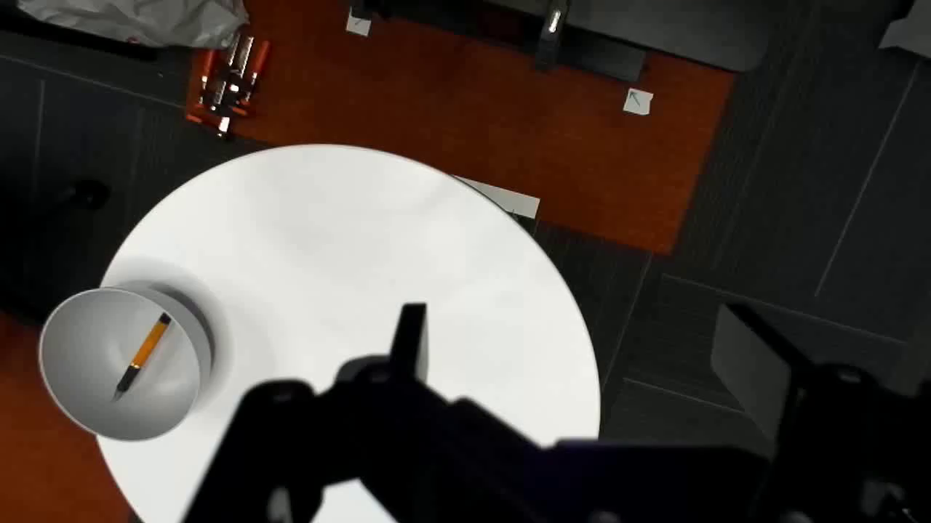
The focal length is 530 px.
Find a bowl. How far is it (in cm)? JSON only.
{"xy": [80, 356], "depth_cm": 59.8}
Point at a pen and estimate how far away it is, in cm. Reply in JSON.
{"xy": [150, 344], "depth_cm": 59.8}
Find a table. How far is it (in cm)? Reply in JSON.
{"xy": [319, 232], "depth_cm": 58.1}
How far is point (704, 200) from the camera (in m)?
1.34
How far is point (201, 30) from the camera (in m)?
1.19
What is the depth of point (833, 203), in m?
1.33
